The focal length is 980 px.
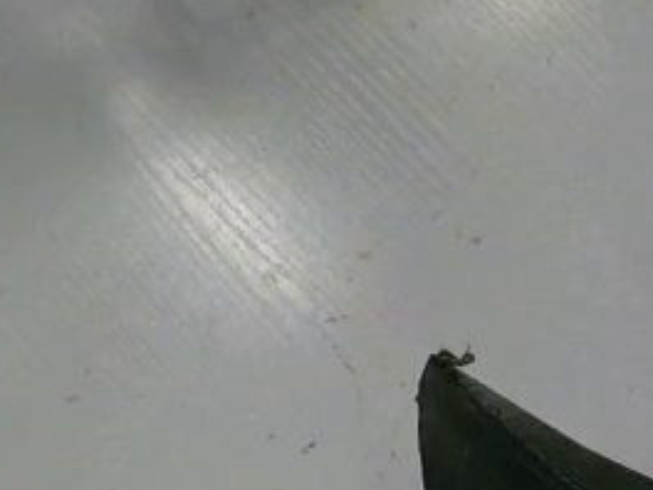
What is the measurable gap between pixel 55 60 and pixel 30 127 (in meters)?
0.03

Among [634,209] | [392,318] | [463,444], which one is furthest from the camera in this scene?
[392,318]

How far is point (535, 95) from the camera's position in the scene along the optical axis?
1.174ft

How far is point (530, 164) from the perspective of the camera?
1.179ft

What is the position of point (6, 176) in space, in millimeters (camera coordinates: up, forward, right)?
(31, 425, -144)

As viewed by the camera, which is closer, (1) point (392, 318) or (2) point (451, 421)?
(2) point (451, 421)

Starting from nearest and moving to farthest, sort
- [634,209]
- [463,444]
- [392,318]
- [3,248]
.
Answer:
[463,444] → [634,209] → [392,318] → [3,248]

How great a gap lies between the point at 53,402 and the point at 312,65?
18.6cm

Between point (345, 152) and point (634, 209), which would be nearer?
point (634, 209)

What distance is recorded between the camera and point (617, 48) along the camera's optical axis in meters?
0.35

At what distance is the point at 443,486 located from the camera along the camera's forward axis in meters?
0.13

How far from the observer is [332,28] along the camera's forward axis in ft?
1.24

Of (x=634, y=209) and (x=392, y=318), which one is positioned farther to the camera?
(x=392, y=318)

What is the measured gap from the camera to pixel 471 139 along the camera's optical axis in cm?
36.5

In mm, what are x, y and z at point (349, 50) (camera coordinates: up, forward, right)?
(74, 376, 8)

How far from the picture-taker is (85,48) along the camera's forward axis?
1.346 feet

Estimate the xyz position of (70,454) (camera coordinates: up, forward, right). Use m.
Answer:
(-0.093, 0.420, -0.113)

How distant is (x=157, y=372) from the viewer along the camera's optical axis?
406mm

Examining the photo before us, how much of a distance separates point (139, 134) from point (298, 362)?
0.379 ft

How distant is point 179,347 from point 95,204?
72 mm

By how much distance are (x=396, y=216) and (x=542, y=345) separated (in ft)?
0.23

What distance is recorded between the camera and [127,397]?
41.0cm

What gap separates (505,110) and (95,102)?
6.67 inches
